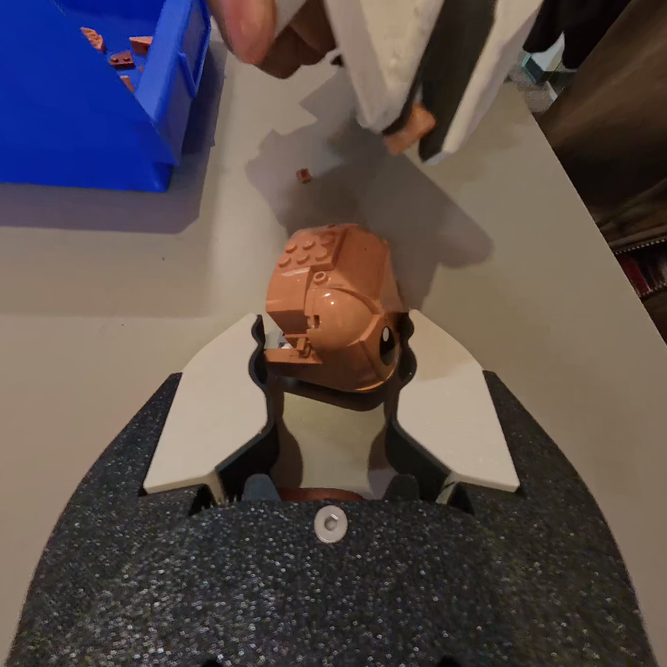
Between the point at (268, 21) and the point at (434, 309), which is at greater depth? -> The point at (434, 309).
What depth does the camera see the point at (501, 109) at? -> 250mm.
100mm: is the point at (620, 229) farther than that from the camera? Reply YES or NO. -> YES.
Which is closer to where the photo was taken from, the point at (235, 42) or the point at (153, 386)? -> The point at (235, 42).
